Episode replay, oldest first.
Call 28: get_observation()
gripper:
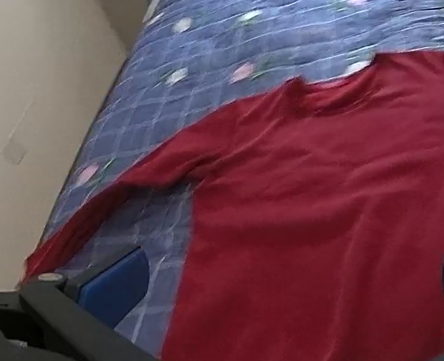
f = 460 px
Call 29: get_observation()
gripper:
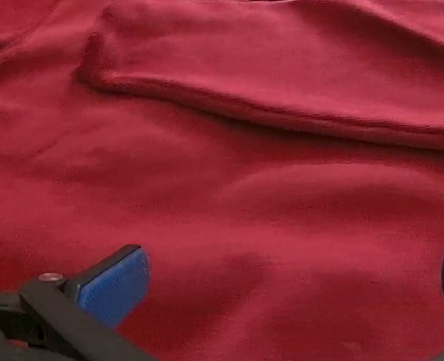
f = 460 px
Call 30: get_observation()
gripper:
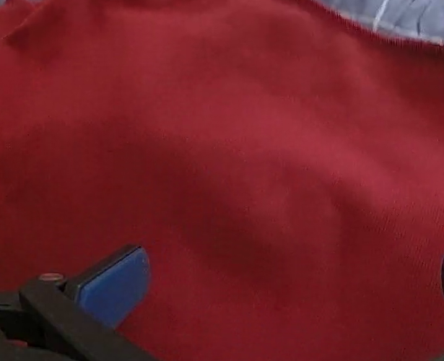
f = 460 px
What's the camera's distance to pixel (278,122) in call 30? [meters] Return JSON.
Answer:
{"value_m": 0.211}
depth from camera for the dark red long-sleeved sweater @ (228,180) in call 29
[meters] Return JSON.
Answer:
{"value_m": 0.226}
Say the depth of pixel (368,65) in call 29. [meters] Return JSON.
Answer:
{"value_m": 0.245}
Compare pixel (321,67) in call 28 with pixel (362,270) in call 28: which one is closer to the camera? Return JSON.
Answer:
{"value": "pixel (362,270) in call 28"}
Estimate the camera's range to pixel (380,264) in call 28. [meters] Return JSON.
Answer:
{"value_m": 0.462}
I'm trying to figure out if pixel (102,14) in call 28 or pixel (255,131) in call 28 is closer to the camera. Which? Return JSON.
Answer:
{"value": "pixel (255,131) in call 28"}
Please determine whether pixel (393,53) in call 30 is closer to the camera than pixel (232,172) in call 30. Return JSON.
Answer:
{"value": false}
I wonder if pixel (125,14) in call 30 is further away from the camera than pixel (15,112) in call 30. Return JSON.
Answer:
{"value": true}
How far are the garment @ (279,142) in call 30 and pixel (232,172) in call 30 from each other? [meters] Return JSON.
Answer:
{"value_m": 0.027}
